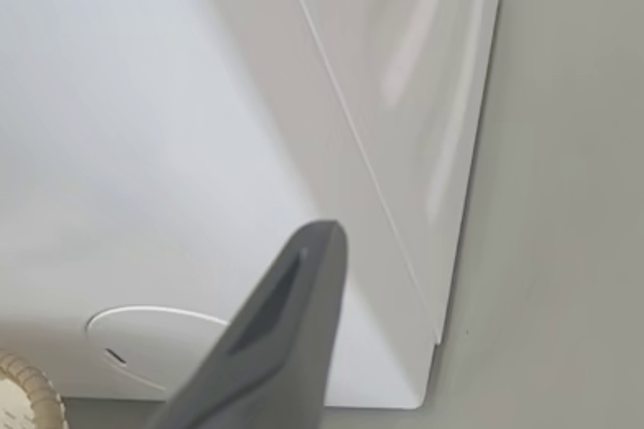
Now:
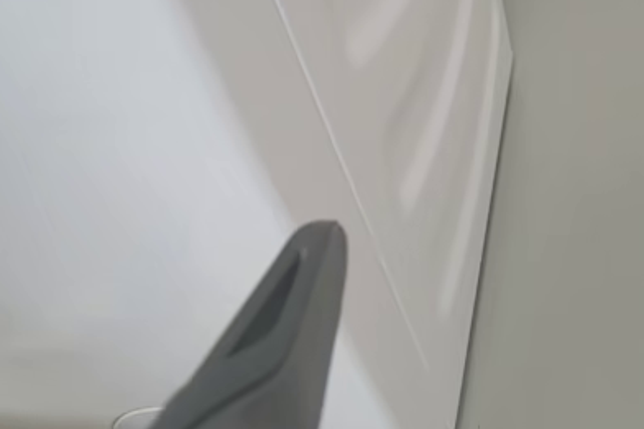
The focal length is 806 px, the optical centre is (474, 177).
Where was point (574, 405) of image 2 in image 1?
[564, 312]
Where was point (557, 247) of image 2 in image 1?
[549, 155]
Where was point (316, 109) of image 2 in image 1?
out of view
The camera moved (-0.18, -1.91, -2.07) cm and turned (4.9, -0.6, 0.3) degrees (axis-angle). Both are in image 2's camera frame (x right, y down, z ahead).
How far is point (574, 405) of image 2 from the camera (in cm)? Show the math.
In image 1: (564, 312)
Lens distortion: small
With the camera's turn undone = (564, 312) rotated by (-4.9, 0.6, -0.3) degrees = (575, 384)
Disparity in y = 384 - 405 = -21 px
Pixels from centre = 384 - 177 = 207 px
Depth = (focal length * move down - pixels from centre * move ahead) / disparity = (806 * (-1.91) - 207 * (-2.07)) / (-21) = (-1539.46 - (-428.49)) / (-21) = -1110.97 / (-21) = 52.9 cm
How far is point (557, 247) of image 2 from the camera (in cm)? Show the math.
In image 1: (549, 155)
Lens distortion: small
With the camera's turn undone = (549, 155) rotated by (-4.9, 0.6, -0.3) degrees = (558, 224)
Disparity in y = 224 - 247 = -23 px
Pixels from centre = 224 - 177 = 47 px
Depth = (focal length * move down - pixels from centre * move ahead) / disparity = (806 * (-1.91) - 47 * (-2.07)) / (-23) = (-1539.46 - (-97.29)) / (-23) = -1442.17 / (-23) = 62.7 cm
